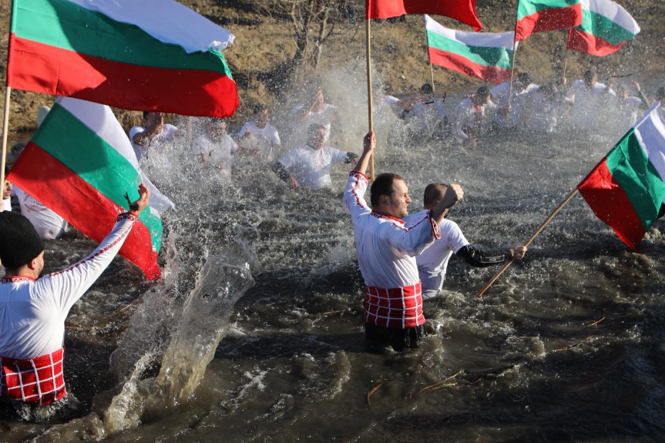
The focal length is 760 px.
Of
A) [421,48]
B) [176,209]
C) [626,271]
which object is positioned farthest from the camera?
[421,48]

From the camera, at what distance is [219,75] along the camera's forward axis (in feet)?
19.2

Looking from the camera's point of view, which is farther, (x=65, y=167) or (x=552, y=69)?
(x=552, y=69)

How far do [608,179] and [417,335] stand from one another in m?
2.57

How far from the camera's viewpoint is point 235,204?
1107 centimetres

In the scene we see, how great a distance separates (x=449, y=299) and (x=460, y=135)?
7.98 meters

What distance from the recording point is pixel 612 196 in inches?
287

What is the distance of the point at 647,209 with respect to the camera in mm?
7364

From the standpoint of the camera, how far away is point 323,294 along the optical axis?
8.10 m

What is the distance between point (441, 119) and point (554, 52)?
14643mm

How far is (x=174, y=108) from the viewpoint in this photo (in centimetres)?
579

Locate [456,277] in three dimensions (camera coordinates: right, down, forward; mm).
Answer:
(1385, 627, 8442)

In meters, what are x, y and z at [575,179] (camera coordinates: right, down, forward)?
(4.15, -0.72, 12.75)

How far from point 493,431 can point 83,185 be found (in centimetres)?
365

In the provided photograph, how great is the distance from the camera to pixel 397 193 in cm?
555

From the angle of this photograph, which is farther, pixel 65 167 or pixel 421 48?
pixel 421 48

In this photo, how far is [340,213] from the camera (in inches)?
422

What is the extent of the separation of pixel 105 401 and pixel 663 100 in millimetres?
12641

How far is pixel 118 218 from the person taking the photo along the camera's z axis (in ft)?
16.9

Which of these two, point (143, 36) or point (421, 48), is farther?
point (421, 48)

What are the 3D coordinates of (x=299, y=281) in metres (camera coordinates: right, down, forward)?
(-0.36, 0.67, 8.51)

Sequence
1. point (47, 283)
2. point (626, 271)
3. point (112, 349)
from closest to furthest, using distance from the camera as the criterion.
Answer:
point (47, 283), point (112, 349), point (626, 271)

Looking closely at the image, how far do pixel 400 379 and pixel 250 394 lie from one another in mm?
1174
